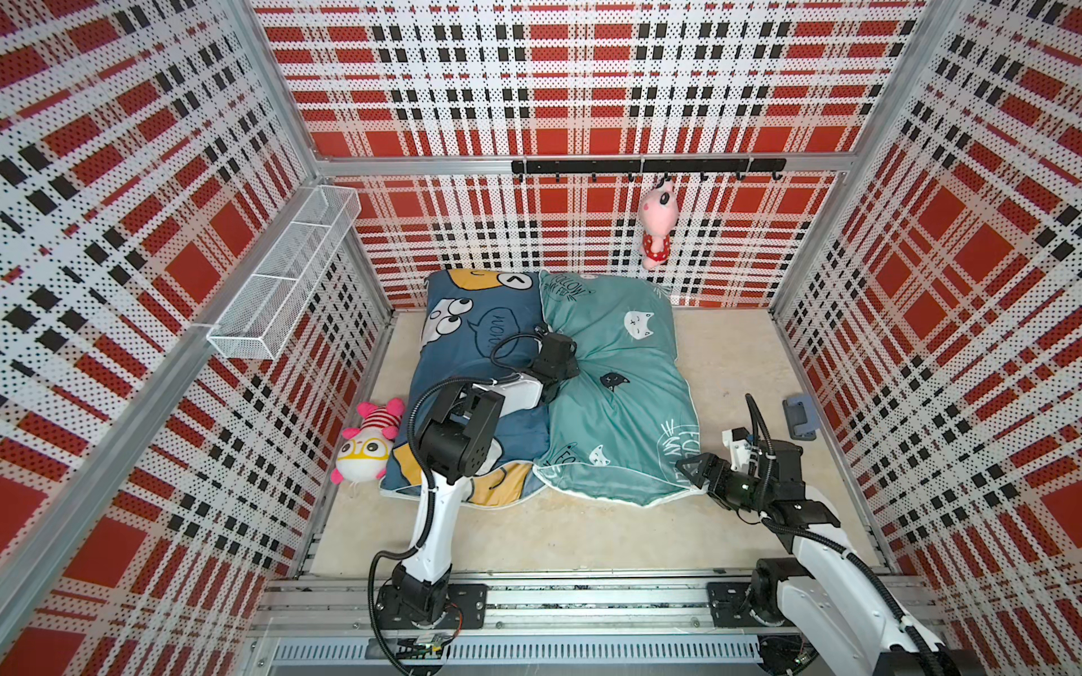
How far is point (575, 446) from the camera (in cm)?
90.9
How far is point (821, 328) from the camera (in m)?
1.078
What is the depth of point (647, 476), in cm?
89.1
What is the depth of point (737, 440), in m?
0.787
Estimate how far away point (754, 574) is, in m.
0.682
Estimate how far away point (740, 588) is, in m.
0.761
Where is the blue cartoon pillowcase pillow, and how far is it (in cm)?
(477, 323), 99.7 cm
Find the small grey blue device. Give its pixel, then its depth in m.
(802, 419), 0.968 m
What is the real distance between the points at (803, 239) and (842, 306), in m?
0.211
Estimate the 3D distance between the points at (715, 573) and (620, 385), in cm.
41.9
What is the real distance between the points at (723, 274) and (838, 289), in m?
0.291
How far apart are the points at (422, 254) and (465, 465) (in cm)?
74.7
